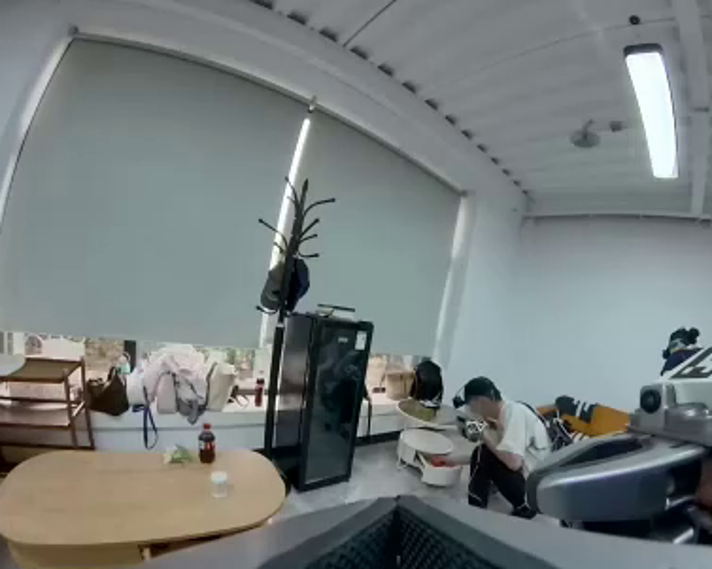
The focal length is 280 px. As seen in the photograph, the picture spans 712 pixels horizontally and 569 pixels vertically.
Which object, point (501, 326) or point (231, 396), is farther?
point (501, 326)

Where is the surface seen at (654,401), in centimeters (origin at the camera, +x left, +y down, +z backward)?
(-22.8, 7.7, -13.7)

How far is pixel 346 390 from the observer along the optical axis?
1.593 m

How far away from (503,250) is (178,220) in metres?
3.063

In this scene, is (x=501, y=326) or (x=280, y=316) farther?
(x=501, y=326)

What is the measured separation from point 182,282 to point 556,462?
6.473 ft

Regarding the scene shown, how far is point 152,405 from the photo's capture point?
1.403 m

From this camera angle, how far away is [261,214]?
1936 mm

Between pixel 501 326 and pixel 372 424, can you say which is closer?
pixel 372 424

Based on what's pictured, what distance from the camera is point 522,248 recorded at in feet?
10.494

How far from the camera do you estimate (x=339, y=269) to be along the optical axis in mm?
2191

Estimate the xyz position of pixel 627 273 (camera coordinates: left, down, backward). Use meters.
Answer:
(-2.690, -0.264, -2.175)

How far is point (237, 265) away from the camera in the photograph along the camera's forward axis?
1.862m

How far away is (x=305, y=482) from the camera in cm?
142.0

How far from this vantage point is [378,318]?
2397mm

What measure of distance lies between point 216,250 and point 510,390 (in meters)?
3.195

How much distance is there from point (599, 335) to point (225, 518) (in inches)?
129.52

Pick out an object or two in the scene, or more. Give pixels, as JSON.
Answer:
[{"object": "table", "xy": [104, 507]}]
